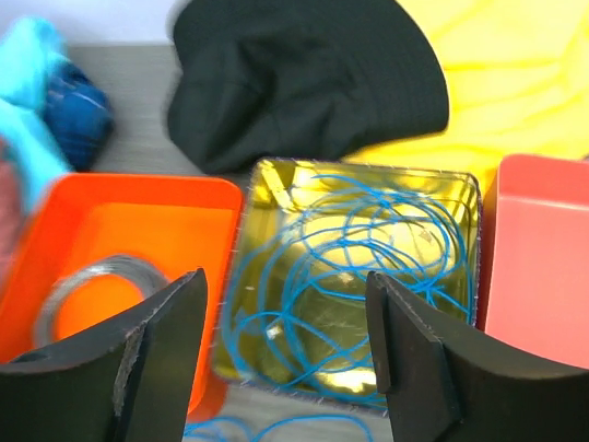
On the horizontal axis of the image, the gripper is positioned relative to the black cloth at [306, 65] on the left.
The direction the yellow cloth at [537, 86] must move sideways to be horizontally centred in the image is left.
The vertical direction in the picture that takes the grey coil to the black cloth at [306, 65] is up.
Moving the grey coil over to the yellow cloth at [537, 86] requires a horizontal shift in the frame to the right.
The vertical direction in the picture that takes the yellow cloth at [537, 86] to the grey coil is down.
